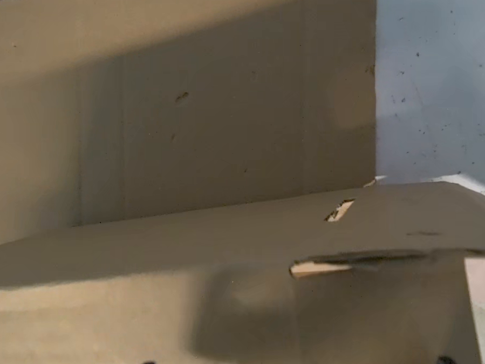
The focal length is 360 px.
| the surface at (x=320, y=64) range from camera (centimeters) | 25.6 |
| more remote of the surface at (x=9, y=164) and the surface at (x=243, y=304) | surface at (x=9, y=164) |
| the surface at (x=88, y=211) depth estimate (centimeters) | 35.6 |
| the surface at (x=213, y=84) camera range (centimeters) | 29.4 |
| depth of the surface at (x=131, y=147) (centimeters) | 33.1 |
